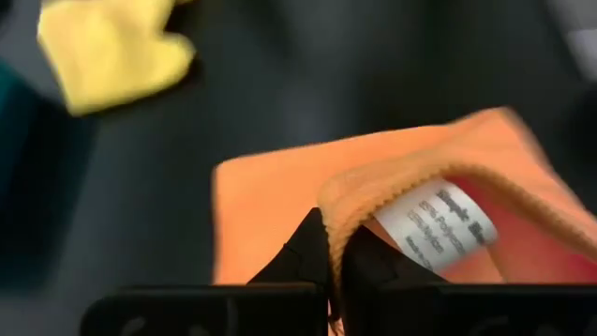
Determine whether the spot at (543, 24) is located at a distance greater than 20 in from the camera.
no
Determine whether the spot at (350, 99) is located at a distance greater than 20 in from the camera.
no
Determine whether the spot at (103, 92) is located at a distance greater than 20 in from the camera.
no
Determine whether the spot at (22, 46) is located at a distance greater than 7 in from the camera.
yes
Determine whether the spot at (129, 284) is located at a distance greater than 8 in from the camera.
yes
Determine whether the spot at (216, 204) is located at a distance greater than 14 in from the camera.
no
